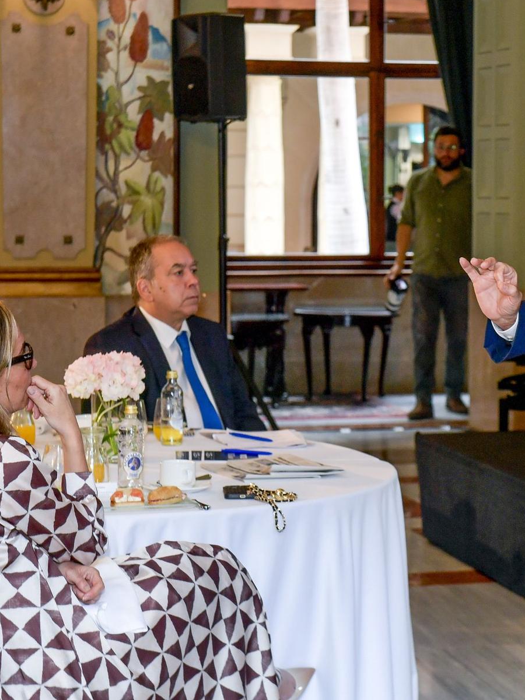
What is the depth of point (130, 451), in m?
2.887
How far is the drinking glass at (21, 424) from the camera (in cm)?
321.1
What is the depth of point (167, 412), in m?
3.457
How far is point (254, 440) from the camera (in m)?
3.498
